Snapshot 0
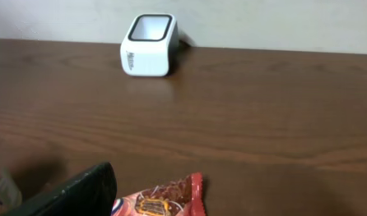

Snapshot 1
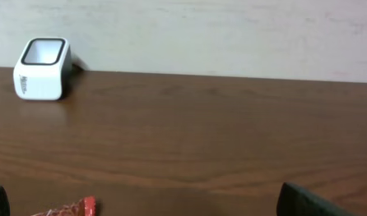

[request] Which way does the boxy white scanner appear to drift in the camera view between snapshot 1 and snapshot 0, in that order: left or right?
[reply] right
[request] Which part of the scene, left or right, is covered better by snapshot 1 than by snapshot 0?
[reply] right
